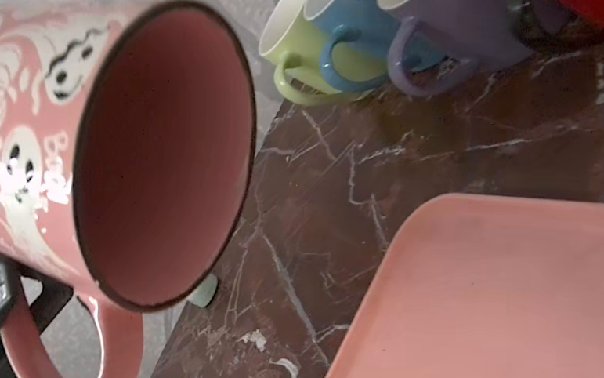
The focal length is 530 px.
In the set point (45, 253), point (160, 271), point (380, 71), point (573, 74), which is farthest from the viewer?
point (380, 71)

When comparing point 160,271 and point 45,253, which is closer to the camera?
point 45,253

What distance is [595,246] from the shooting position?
0.935ft

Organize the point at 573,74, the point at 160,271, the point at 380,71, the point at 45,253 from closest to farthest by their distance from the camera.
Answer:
1. the point at 45,253
2. the point at 160,271
3. the point at 573,74
4. the point at 380,71

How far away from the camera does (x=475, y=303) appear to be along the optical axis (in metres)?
0.319

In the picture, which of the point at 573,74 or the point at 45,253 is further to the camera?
the point at 573,74

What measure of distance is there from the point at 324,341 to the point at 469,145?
0.530 ft

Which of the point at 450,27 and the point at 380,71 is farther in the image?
the point at 380,71

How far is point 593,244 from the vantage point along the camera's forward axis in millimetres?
286

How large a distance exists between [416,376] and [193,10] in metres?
0.246

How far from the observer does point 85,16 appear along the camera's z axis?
13.7 centimetres

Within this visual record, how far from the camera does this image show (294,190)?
57.6 centimetres

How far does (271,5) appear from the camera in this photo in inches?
31.62

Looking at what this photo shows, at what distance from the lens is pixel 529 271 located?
30.4 cm

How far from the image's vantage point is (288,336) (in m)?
0.453

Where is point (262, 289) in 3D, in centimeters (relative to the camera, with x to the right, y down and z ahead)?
(-4.2, 9.4, 52.6)

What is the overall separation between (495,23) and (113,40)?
0.294 meters

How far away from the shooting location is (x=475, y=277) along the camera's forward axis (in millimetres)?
329

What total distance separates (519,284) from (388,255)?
9.1 centimetres

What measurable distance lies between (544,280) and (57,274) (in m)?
0.240

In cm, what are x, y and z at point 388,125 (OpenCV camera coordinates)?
(6.6, -4.8, 48.9)

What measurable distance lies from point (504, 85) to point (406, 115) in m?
0.089

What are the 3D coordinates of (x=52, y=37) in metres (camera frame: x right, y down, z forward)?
(-0.068, -0.039, 0.135)
